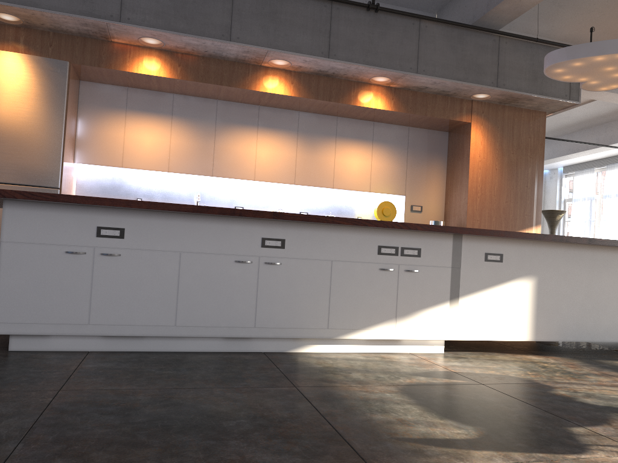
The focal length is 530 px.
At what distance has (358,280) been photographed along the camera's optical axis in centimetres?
384

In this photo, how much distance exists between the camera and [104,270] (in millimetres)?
3342

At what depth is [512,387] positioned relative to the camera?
9.91 feet

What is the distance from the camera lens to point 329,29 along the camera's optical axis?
217 inches

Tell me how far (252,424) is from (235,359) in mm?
1327

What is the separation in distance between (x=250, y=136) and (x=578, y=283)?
387cm

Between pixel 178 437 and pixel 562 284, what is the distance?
3470mm

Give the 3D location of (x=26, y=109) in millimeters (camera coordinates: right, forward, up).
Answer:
(-2883, 5052, 1266)

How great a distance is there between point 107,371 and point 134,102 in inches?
154

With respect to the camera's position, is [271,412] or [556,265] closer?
[271,412]

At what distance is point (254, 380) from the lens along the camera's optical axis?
9.35 ft

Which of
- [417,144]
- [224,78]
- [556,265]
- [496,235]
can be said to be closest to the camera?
[496,235]

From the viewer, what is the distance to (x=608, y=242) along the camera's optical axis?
14.3 feet

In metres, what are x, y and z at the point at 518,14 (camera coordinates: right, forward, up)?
(2.04, 5.86, 2.51)

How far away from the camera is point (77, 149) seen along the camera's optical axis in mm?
5738

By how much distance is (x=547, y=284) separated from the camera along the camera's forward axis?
170 inches

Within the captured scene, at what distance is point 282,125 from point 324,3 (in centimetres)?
148

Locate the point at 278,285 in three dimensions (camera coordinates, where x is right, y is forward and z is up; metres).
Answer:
(-0.36, 3.67, -0.29)

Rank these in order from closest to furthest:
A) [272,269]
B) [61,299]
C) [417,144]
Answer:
1. [61,299]
2. [272,269]
3. [417,144]

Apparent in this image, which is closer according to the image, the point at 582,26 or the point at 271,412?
the point at 271,412

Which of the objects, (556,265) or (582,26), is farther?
(582,26)

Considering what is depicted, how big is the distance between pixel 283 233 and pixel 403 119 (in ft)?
11.3

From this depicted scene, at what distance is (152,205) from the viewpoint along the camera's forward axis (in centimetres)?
332
